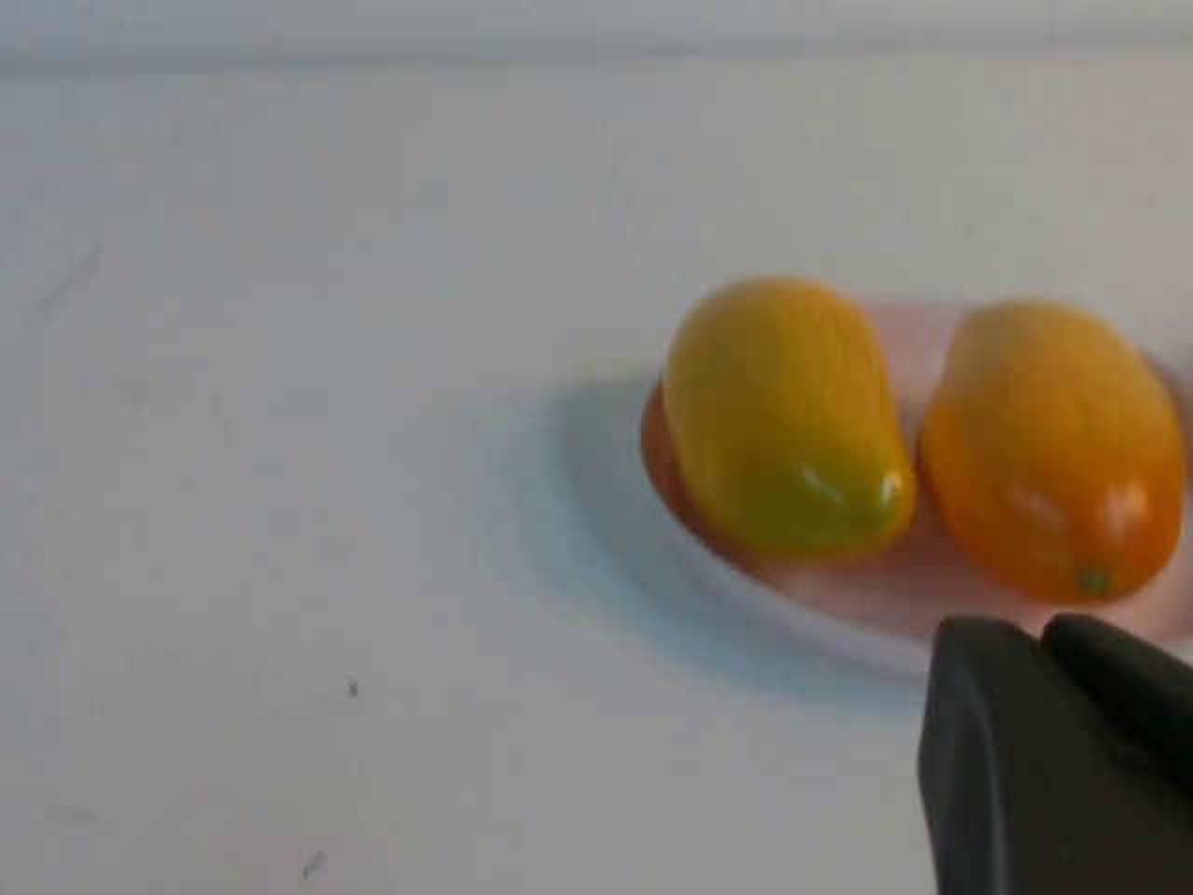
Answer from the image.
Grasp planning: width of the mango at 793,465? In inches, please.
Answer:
2.4 in
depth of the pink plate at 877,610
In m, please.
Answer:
0.300 m
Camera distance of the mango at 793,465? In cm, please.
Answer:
28.4 cm
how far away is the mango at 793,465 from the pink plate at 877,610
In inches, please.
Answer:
1.9 in
